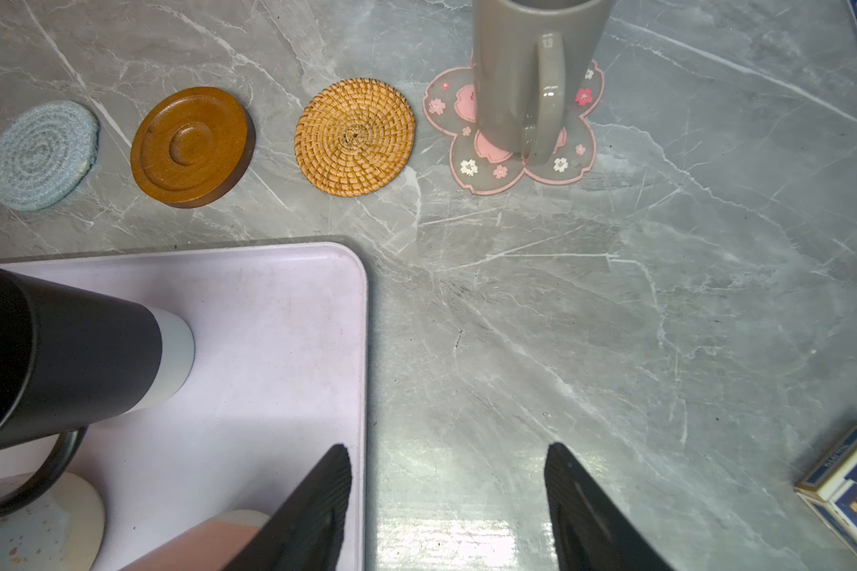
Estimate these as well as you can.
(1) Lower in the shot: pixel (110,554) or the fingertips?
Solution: pixel (110,554)
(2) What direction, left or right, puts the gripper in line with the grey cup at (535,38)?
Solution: right
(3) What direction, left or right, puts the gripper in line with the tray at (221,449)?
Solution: left
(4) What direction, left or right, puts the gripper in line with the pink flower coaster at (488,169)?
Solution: right
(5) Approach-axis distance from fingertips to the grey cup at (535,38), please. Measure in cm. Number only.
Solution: 14.0
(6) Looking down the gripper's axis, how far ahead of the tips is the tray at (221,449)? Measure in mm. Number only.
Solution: 98
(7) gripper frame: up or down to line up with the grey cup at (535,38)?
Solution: up
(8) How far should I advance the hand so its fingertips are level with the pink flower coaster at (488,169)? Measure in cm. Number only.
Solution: 21.4
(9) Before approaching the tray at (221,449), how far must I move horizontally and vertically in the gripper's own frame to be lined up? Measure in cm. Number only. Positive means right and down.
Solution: (-16.4, 12.6)
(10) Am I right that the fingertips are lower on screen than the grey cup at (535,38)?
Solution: yes
